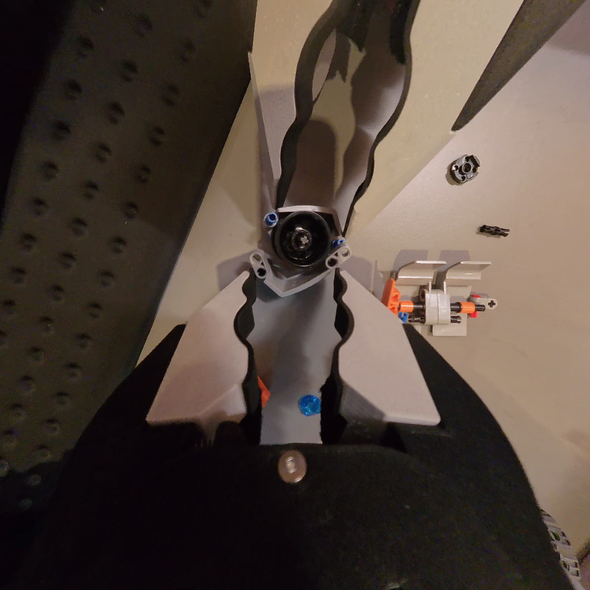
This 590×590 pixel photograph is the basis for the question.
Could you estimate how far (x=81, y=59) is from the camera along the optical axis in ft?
0.421

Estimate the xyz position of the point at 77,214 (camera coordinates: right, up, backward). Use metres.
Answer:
(-0.125, 0.046, -0.142)

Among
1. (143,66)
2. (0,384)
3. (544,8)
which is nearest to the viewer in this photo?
(544,8)

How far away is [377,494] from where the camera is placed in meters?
0.046

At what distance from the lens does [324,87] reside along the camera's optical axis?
15.0 cm

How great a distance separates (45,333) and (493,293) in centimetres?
29.6

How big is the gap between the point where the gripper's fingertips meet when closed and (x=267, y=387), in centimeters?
9.2

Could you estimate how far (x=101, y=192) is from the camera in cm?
14.0

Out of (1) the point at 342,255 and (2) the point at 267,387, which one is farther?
(2) the point at 267,387

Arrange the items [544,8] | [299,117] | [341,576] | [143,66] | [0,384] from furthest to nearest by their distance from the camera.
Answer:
1. [0,384]
2. [143,66]
3. [299,117]
4. [544,8]
5. [341,576]

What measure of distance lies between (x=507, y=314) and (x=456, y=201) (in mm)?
88

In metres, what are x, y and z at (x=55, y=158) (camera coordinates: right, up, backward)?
(-0.132, 0.075, -0.137)

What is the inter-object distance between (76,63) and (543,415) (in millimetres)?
375

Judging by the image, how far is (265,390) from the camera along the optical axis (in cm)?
17.8

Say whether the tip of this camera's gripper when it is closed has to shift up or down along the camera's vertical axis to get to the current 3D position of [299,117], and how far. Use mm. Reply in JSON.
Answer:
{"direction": "up", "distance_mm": 57}

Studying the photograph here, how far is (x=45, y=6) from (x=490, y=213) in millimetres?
270

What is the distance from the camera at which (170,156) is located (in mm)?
139

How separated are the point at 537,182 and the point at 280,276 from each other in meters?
0.177

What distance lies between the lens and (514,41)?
68 mm

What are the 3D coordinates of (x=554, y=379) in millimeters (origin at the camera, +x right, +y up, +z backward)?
(193, -62, -184)

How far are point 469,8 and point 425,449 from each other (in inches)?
4.47

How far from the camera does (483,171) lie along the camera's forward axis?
0.522 feet

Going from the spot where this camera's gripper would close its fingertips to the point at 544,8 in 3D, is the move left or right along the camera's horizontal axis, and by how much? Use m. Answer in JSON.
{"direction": "right", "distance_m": 0.063}

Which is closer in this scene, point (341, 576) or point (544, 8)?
point (341, 576)

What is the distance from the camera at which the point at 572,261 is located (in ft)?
0.555

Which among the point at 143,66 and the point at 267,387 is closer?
the point at 143,66

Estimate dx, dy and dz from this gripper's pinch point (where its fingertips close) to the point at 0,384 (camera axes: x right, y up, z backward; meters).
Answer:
(-0.190, -0.072, -0.007)
